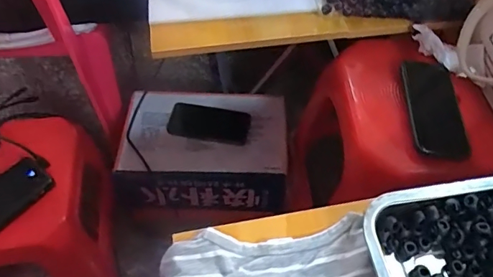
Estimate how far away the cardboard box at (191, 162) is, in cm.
93.3
